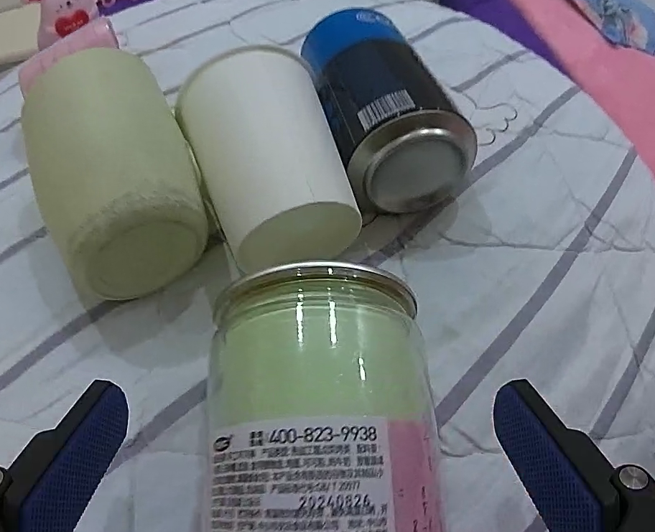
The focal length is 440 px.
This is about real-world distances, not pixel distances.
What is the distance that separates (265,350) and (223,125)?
0.330ft

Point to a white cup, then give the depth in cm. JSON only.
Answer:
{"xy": [268, 158], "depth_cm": 16.0}

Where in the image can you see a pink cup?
(49, 57)

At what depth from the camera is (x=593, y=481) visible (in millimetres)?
66

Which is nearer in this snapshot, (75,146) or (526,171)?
(75,146)

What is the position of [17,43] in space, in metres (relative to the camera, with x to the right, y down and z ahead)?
(-0.807, -0.583, 0.843)

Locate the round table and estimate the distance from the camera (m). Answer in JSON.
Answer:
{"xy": [569, 230], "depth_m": 0.212}

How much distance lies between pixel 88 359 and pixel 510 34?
78.3 centimetres

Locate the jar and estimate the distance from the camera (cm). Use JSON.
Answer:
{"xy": [329, 474], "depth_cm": 8.9}

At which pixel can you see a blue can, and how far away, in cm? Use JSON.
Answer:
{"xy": [390, 122], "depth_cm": 17.2}

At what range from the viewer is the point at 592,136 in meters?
0.262

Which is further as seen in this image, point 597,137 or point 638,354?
point 597,137

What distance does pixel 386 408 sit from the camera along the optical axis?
0.103 m

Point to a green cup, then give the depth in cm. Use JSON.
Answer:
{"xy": [110, 187], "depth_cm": 14.2}

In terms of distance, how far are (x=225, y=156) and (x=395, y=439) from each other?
0.121 m

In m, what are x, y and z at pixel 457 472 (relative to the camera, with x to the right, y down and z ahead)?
(0.048, 0.075, 0.145)

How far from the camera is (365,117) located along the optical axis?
179mm

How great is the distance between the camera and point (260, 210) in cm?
15.5

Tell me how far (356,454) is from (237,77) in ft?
0.502

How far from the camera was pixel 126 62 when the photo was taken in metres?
0.178

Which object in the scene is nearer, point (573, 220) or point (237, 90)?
point (237, 90)

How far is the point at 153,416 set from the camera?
0.152m

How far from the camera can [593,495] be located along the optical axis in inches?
2.48
